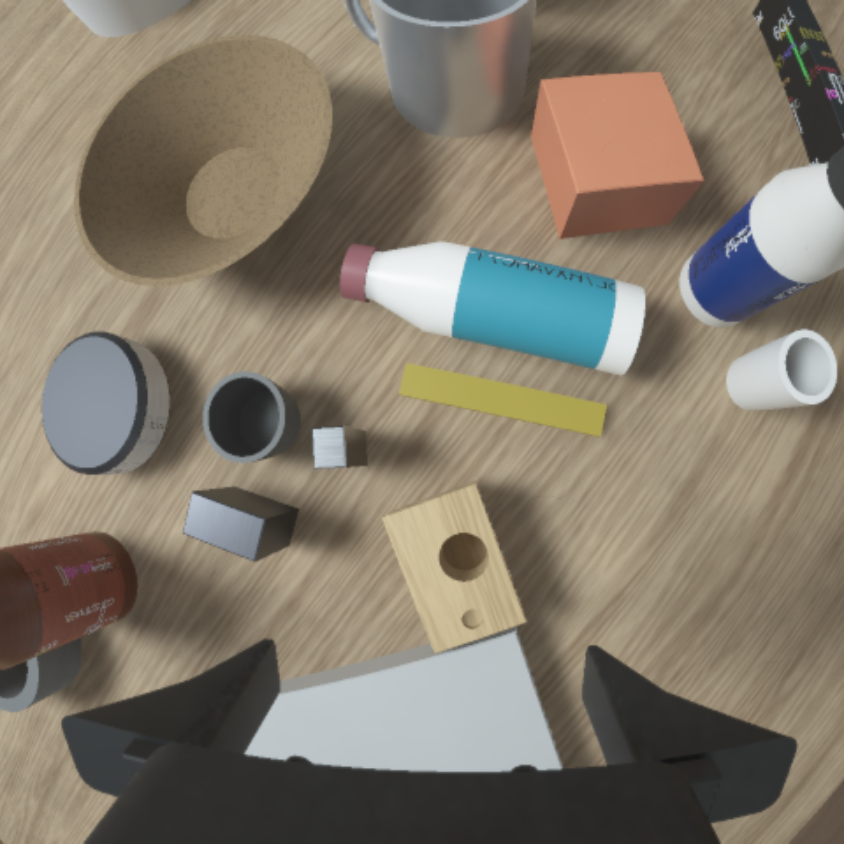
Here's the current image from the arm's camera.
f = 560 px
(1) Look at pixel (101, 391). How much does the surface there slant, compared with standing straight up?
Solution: 90°
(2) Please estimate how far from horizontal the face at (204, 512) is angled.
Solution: 0°
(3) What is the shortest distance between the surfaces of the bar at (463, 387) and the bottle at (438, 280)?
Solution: 1.8 cm
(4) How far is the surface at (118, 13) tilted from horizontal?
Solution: 89°
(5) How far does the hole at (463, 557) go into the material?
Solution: 2.8 cm
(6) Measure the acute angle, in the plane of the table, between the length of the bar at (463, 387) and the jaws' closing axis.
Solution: 12°
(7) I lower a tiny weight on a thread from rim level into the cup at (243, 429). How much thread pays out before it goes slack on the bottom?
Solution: 3.4 cm
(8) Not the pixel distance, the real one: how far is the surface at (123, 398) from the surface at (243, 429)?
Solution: 7.3 cm
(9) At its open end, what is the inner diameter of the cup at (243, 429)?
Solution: 4.0 cm
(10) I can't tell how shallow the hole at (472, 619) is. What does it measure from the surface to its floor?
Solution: 0.4 cm
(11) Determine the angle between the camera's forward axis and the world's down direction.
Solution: 6°
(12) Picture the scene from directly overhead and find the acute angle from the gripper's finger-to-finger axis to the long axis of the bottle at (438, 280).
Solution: 12°
